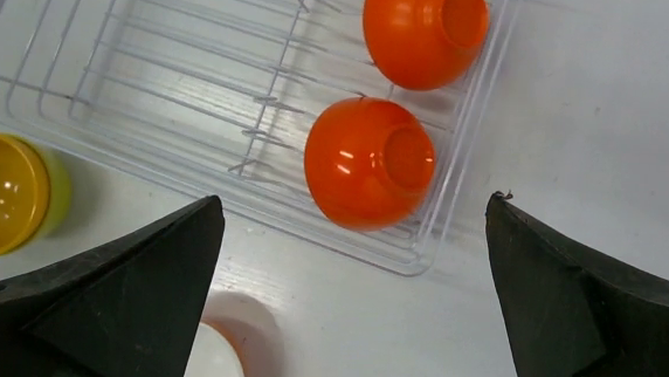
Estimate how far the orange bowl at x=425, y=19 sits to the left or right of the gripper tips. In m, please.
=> right by 0.045
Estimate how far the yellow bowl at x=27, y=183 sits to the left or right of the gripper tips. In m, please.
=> left by 0.321
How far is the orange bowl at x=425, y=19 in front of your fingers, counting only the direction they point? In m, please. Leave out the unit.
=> 0.210
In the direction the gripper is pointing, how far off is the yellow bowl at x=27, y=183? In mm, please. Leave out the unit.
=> 170
